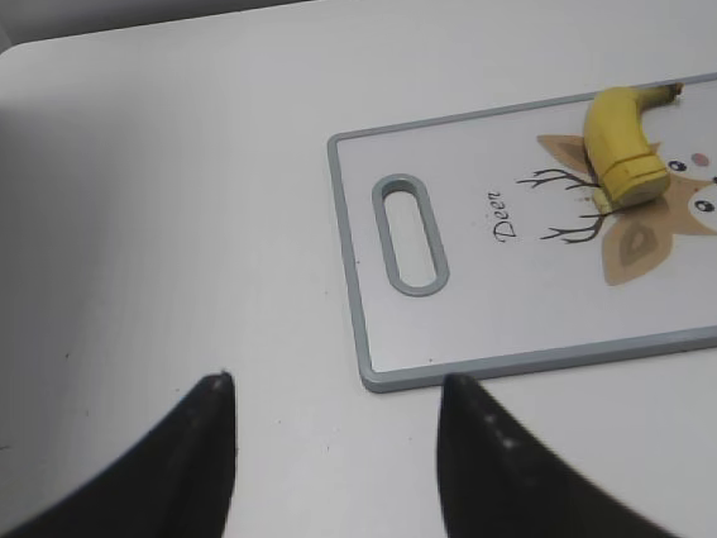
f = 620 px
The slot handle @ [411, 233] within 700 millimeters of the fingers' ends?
yes
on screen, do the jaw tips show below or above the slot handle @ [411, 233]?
below
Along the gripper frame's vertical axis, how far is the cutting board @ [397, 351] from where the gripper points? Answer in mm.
110 down
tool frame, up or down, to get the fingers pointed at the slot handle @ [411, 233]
down
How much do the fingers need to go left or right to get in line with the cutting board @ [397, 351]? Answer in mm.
40 right
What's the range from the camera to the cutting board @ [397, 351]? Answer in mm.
370
